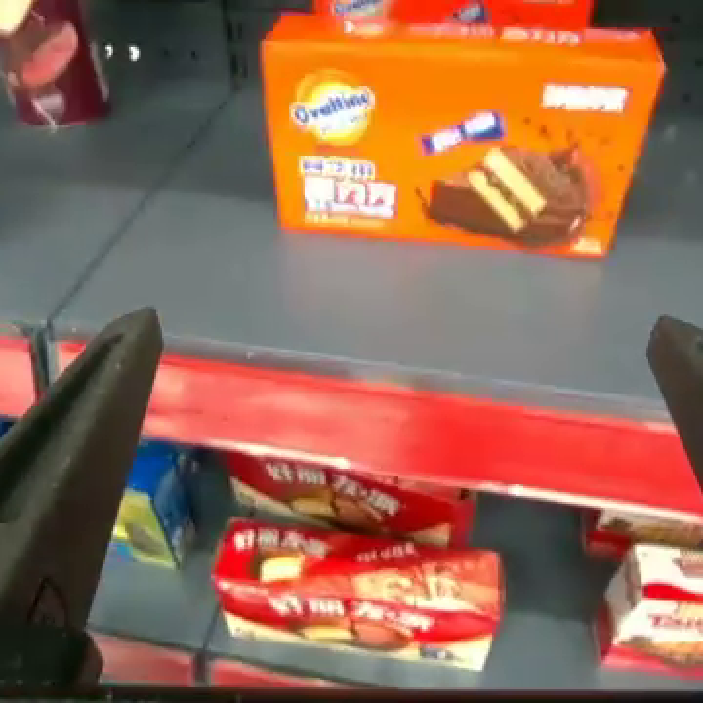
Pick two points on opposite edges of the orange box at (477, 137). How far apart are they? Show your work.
Physical size ~ 17.7 cm
Endpoints: (270, 127), (641, 145)
Size in the image = sqrt((641 - 270)**2 + (145 - 127)**2) = 371 px
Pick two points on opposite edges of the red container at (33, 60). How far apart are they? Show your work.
Physical size ~ 6.1 cm
Endpoints: (0, 73), (88, 40)
Size in the image = sqrt((88 - 0)**2 + (73 - 40)**2) = 94 px
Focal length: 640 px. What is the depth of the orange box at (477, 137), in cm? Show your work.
Distance from the camera = focal length * physical size / size in the image = 640 * 17.7 / 371 = 30.5 cm
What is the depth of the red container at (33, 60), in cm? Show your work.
Distance from the camera = focal length * physical size / size in the image = 640 * 6.1 / 94 = 41.5 cm
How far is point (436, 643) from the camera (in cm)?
57.0
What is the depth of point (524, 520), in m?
0.687
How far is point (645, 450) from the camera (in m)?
0.264
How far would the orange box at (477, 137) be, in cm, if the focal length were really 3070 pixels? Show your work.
Distance from the camera = focal length * physical size / size in the image = 3070 * 17.7 / 371 = 146.5 cm
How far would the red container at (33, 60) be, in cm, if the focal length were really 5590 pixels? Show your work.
Distance from the camera = focal length * physical size / size in the image = 5590 * 6.1 / 94 = 362.8 cm
